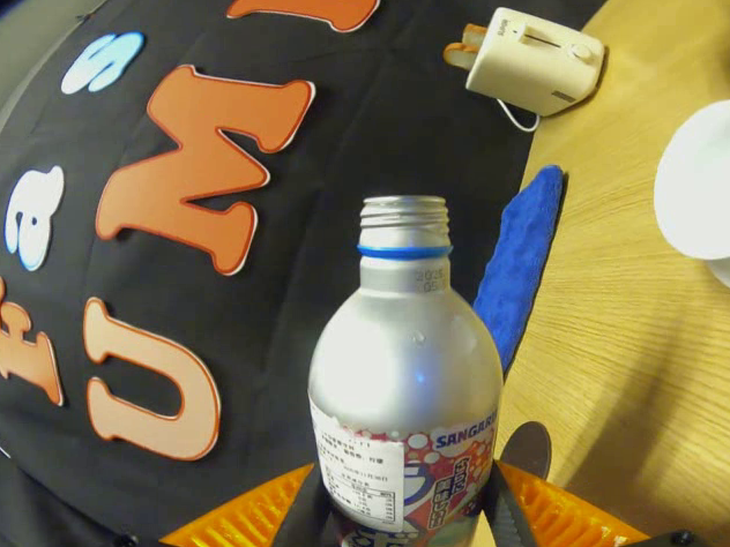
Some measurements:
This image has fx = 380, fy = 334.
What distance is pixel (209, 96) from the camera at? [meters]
Pixel (209, 96) sits about 0.533 m away.

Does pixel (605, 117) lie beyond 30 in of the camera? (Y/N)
N

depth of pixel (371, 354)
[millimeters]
The depth is 92 mm.

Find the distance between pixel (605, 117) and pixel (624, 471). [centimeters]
It comes to 38.2 cm.

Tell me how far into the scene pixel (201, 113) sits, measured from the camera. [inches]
21.0 in from the camera.

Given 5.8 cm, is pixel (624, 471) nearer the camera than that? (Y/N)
N

